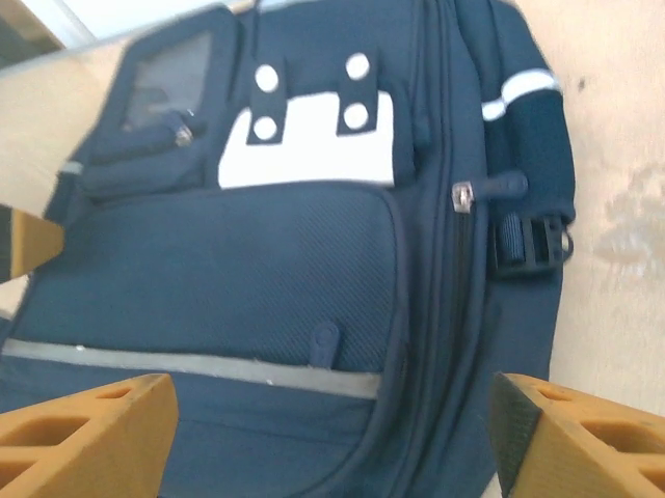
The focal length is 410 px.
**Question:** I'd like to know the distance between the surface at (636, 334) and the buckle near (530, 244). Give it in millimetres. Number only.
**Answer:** 73

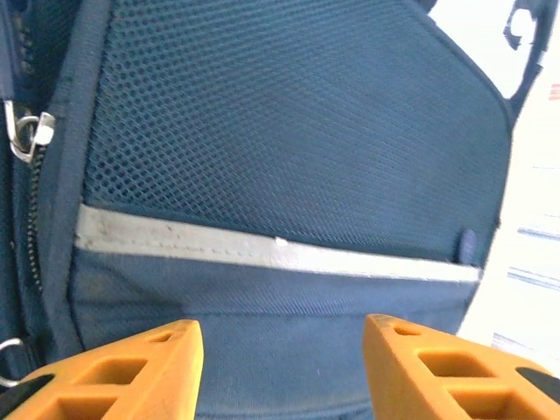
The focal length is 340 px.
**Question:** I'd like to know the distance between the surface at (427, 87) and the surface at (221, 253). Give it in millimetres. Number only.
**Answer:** 114

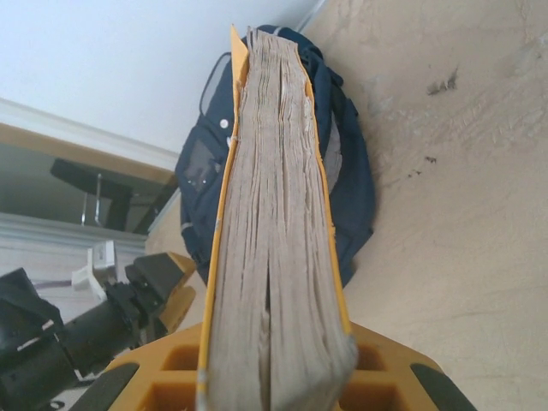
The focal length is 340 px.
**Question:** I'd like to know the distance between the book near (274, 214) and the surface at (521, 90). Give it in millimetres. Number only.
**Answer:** 297

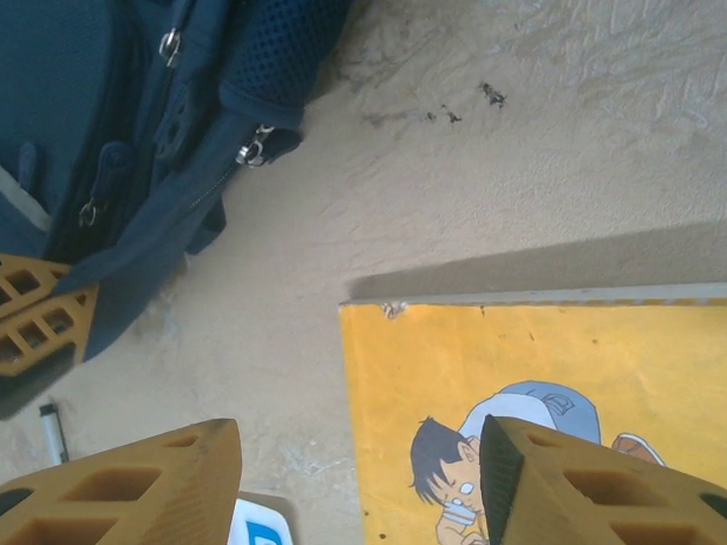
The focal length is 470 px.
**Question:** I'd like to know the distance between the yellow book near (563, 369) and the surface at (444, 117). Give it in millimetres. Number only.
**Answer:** 103

